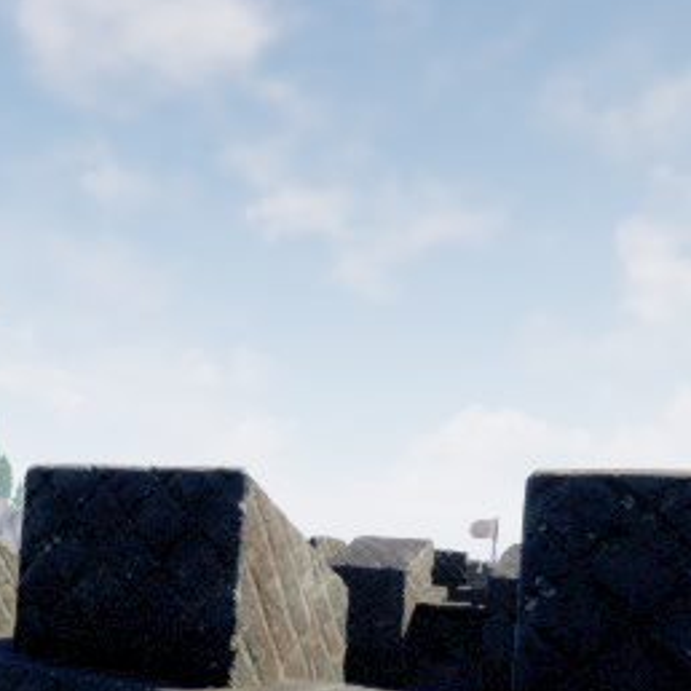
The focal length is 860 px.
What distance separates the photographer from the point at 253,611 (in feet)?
12.2

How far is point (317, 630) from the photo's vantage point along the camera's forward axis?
428cm

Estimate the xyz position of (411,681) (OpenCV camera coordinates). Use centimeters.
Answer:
(104, 521, 1272)

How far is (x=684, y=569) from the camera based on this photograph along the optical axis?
2943mm

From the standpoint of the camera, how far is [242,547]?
3.67 m

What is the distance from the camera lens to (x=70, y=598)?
395cm

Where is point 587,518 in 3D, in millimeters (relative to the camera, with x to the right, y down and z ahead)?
(845, 633, 3108)

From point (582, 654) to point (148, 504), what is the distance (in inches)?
78.8

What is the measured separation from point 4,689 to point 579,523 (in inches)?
105

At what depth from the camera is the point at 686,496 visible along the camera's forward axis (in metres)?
3.01

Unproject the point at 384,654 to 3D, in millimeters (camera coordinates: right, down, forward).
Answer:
(614, 4712, 12528)

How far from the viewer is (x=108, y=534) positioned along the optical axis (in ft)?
12.9

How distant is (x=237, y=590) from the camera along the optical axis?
143 inches

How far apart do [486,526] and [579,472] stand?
6975 cm

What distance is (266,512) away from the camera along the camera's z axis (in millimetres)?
3873
